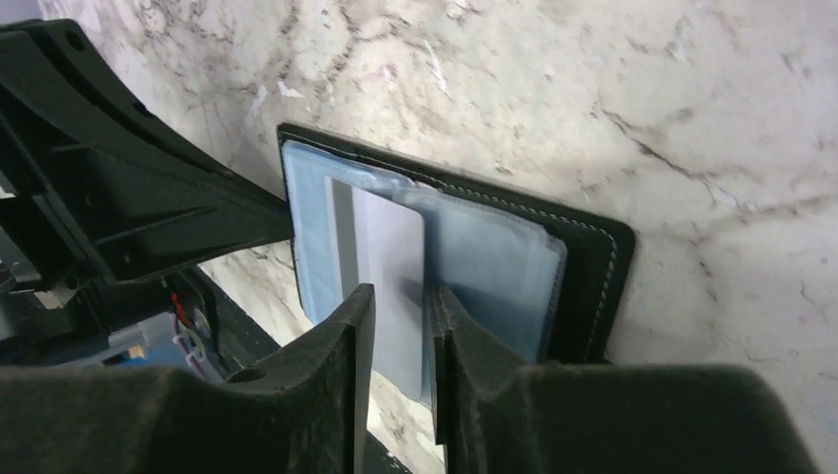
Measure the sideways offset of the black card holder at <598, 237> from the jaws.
2.0 in to the right
